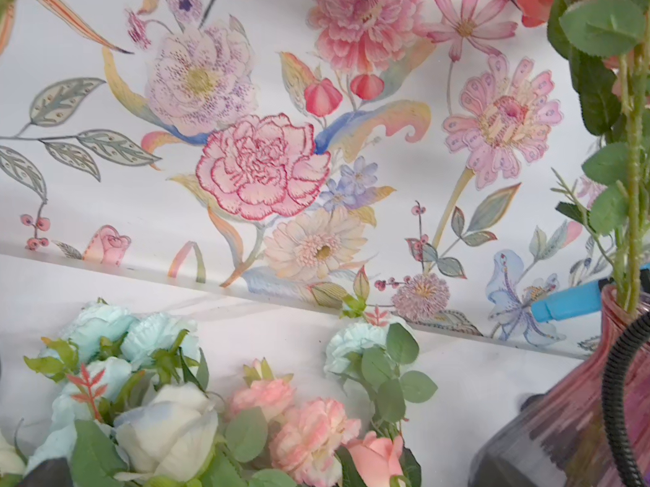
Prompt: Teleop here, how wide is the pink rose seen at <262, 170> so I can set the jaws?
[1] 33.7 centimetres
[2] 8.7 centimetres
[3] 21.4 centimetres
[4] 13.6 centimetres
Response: 4

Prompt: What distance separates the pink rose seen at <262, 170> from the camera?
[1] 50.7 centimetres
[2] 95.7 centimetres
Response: 1

